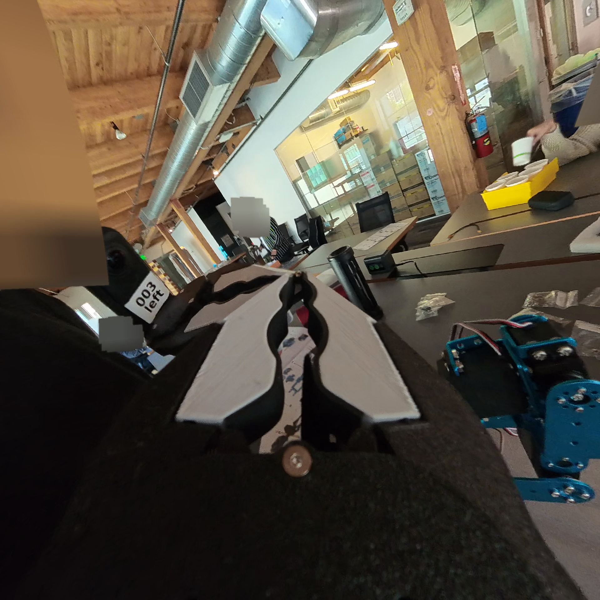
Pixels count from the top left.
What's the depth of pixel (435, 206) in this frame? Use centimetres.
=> Roughly 399.9 cm
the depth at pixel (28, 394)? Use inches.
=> Roughly 8.1 in
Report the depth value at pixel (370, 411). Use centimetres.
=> Roughly 6.5 cm
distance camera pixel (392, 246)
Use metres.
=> Roughly 1.891 m
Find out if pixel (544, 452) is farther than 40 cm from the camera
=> No
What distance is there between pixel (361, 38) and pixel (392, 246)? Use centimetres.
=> Roughly 324.6 cm
